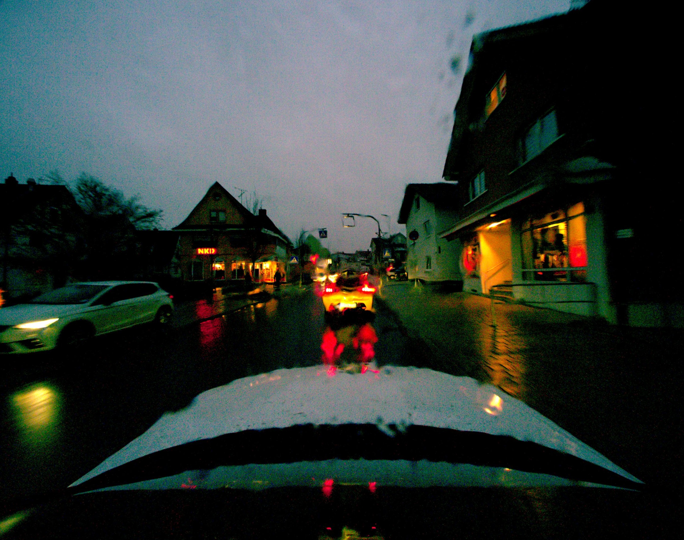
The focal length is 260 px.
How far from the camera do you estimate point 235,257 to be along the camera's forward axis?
32241 millimetres

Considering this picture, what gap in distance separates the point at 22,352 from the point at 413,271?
79.4 feet

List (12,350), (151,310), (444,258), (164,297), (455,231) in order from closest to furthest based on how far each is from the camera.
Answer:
(12,350) → (151,310) → (164,297) → (455,231) → (444,258)

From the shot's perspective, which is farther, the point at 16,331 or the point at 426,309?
the point at 426,309

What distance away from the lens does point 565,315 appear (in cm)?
680

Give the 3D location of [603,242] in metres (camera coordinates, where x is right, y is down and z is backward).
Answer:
(5.97, -0.59, -5.96)

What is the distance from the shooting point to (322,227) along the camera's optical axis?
26366 millimetres

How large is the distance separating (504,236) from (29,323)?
1467 centimetres

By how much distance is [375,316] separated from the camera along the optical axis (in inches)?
331

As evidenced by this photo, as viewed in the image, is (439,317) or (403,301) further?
(403,301)

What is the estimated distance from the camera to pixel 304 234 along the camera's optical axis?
31.0m

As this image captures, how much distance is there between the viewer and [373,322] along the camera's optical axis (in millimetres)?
7792

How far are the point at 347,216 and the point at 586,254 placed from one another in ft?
50.8

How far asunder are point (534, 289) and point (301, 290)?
835 inches

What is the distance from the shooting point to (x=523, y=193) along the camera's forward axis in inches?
278

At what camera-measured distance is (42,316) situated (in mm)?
5069

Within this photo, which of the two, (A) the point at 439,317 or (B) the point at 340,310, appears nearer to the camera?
(A) the point at 439,317

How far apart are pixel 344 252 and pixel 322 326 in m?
2.43

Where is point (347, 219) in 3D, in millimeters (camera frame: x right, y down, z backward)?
(26, -3780, -20138)

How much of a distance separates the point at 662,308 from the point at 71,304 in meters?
13.2

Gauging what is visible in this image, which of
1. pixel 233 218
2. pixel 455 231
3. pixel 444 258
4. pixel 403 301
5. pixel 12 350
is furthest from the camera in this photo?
pixel 233 218

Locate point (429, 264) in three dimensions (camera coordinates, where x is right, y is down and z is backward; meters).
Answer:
(6.65, -0.30, -20.61)

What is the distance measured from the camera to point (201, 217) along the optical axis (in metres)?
31.8
